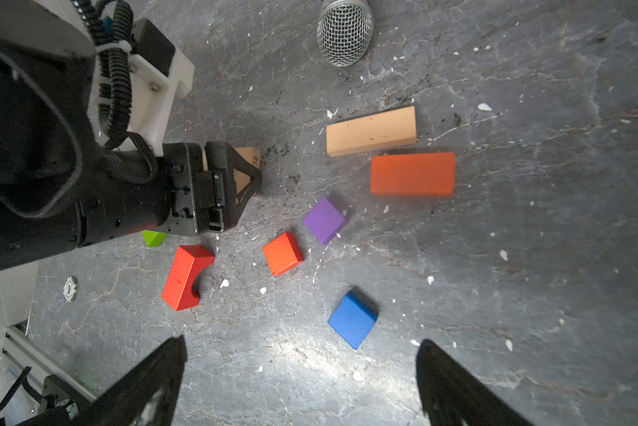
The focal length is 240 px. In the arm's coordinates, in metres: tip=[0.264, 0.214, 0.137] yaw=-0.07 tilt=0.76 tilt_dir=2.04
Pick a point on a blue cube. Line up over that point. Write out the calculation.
Blue cube: at (353, 318)
Going straight down, the gripper lands at: (358, 300)
Gap right in the image ≈ -0.003 m
Gap up in the image ≈ -0.013 m
Image right, in the arm's axes = (cos(yaw), sin(yaw)) = (cos(-0.07), sin(-0.07)) = (0.998, -0.070)
Image up, in the arm's axes = (-sin(yaw), cos(yaw)) = (0.070, 0.998)
Move = gap right * image right + gap up * image up = -0.003 * (0.998, -0.070) + (-0.013) * (0.070, 0.998) = (-0.004, -0.013) m
New position = tip + move = (0.264, 0.214) + (-0.004, -0.013) = (0.260, 0.201) m
Length of the move = sqrt((-0.004)^2 + (-0.013)^2) = 0.014 m
Already lined up (within 0.02 m)? 0.014 < 0.02, so yes
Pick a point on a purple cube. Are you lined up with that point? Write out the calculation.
Purple cube: at (325, 220)
Going straight down, the gripper lands at: (358, 300)
Gap right in the image ≈ -0.025 m
Gap up in the image ≈ 0.062 m
Image right, in the arm's axes = (cos(yaw), sin(yaw)) = (cos(-0.07), sin(-0.07)) = (0.998, -0.070)
Image up, in the arm's axes = (-sin(yaw), cos(yaw)) = (0.070, 0.998)
Move = gap right * image right + gap up * image up = -0.025 * (0.998, -0.070) + 0.062 * (0.070, 0.998) = (-0.021, 0.064) m
New position = tip + move = (0.264, 0.214) + (-0.021, 0.064) = (0.243, 0.278) m
Length of the move = sqrt((-0.021)^2 + 0.064^2) = 0.067 m
Lined up (within 0.02 m)? 0.067 >= 0.02, so no
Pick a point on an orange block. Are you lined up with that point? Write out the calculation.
Orange block: at (412, 175)
Going straight down, the gripper lands at: (358, 300)
Gap right in the image ≈ 0.048 m
Gap up in the image ≈ 0.093 m
Image right, in the arm's axes = (cos(yaw), sin(yaw)) = (cos(-0.07), sin(-0.07)) = (0.998, -0.070)
Image up, in the arm's axes = (-sin(yaw), cos(yaw)) = (0.070, 0.998)
Move = gap right * image right + gap up * image up = 0.048 * (0.998, -0.070) + 0.093 * (0.070, 0.998) = (0.054, 0.089) m
New position = tip + move = (0.264, 0.214) + (0.054, 0.089) = (0.318, 0.303) m
Length of the move = sqrt(0.054^2 + 0.089^2) = 0.104 m
Lined up (within 0.02 m)? 0.104 >= 0.02, so no
